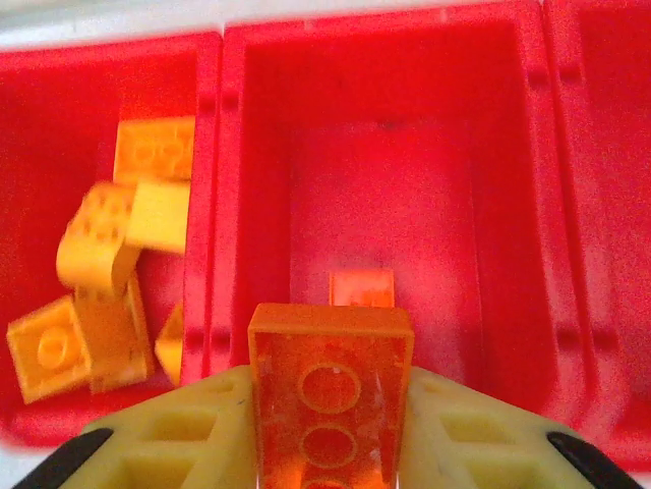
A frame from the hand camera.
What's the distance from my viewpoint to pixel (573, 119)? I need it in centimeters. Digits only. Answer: 13.3
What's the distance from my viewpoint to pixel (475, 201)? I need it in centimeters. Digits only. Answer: 20.2
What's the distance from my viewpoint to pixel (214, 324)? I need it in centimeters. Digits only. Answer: 13.8
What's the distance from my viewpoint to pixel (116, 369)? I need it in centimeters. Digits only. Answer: 18.6
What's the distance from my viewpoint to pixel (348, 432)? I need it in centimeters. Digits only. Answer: 8.2
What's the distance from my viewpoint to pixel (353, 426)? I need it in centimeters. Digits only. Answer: 8.2
